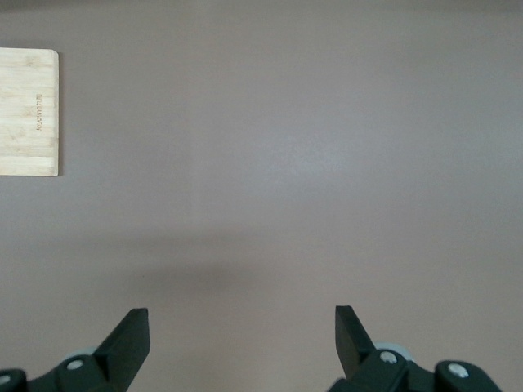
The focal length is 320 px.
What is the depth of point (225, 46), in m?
0.612
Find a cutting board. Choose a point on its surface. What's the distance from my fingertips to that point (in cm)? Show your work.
Where the fingertips would meet: at (242, 312), depth ≈ 16.4 cm
Cutting board: at (28, 69), depth ≈ 58.9 cm
Forward = object depth - fingertip depth = 58.9 - 16.4 = 42.5 cm
Right of the fingertips ≈ -43.2 cm
Down from the fingertips ≈ -30.0 cm
Total distance = √(forward² + right² + down²) = √(42.5² + (-43.2)² + (-30.0)²) = 67.6 cm
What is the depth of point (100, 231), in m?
0.619
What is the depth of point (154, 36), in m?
0.608
